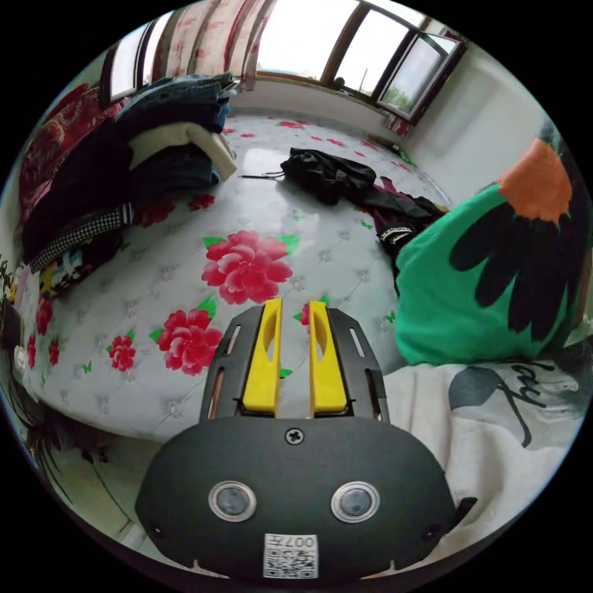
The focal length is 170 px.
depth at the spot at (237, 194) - 485mm
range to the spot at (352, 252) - 491mm
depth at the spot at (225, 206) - 455mm
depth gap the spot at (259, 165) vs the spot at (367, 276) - 107mm
